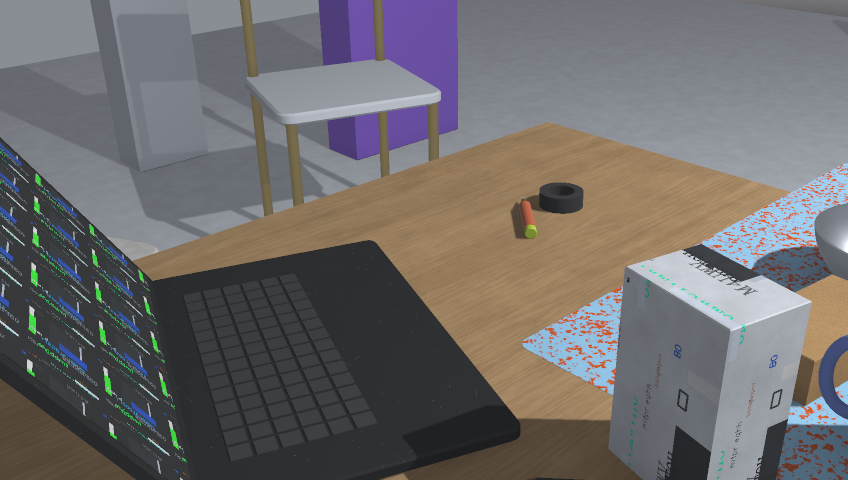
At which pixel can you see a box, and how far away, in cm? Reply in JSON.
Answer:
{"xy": [704, 368], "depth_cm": 51.7}

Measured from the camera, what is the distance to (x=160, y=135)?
300.6 centimetres

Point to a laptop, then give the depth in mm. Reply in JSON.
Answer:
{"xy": [231, 355], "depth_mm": 733}

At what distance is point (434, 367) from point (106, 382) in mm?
262

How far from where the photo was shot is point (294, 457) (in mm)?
613

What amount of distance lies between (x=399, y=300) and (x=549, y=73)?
343.5cm

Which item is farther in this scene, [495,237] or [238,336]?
[495,237]

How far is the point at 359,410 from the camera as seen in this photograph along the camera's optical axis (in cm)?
66.0

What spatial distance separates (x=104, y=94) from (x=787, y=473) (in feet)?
12.582

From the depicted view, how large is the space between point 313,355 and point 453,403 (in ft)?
0.450

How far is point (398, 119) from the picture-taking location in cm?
313.1

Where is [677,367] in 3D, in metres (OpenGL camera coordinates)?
(0.161, -0.081, -0.539)

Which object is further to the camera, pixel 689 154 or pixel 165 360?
pixel 689 154

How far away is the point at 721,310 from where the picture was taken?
20.09 inches

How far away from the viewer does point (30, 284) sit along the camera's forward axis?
1.900 feet

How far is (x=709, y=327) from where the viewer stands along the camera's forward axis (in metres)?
0.505

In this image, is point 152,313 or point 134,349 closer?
point 134,349

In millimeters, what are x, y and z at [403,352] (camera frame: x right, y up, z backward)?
(-18, -97, -733)

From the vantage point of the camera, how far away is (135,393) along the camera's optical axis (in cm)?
60.6
